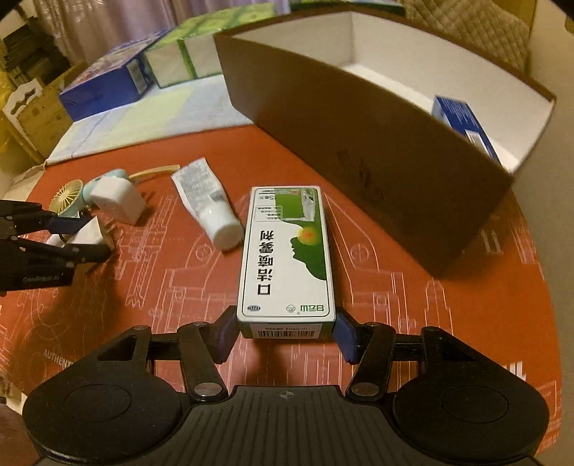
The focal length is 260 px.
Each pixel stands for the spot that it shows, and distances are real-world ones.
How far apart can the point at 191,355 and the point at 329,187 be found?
206mm

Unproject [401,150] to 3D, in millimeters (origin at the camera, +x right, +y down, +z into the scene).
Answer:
(68, -58, 142)

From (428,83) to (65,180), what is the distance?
1.953 ft

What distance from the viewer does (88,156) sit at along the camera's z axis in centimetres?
35.3

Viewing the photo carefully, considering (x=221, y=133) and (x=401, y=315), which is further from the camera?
(x=221, y=133)

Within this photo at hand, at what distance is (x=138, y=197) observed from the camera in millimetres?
238

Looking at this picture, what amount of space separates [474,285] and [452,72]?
27.9cm

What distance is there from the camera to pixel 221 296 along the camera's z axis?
201mm

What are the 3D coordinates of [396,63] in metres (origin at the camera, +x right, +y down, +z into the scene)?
(0.168, -0.282, 0.314)

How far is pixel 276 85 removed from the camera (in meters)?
0.211

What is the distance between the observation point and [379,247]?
0.677ft

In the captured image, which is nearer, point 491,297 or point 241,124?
point 491,297

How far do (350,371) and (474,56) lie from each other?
370 mm

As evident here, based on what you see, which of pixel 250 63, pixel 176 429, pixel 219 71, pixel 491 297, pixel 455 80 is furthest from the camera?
pixel 219 71

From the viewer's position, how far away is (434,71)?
0.885 feet

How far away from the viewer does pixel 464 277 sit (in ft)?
0.597

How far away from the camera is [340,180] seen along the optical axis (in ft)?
0.746

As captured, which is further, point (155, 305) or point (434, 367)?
point (155, 305)

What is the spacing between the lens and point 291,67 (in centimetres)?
17.5

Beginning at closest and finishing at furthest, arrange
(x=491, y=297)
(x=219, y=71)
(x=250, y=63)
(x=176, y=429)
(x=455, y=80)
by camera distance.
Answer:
(x=176, y=429) < (x=491, y=297) < (x=250, y=63) < (x=455, y=80) < (x=219, y=71)

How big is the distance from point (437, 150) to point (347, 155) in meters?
0.087

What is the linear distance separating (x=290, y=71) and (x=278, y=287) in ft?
0.549

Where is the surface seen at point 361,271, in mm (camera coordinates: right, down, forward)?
(57, 18, 198)
